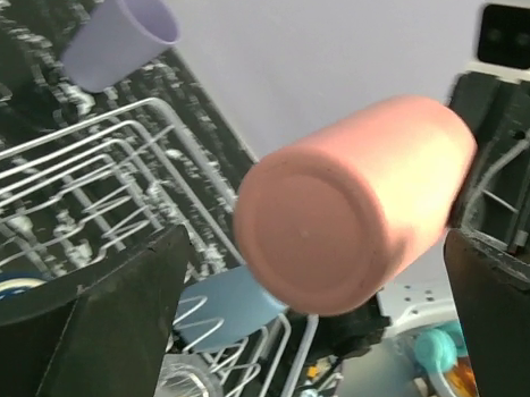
Q: If this image were projected onto a see-through screen, is the dish rack seen at [60, 201] on the right or left for viewers on the projector's side?
A: Left
Q: Would a gripper entering from the left border of the photo reach the dish rack seen at [60, 201] sooner than one entering from the right border?
A: Yes
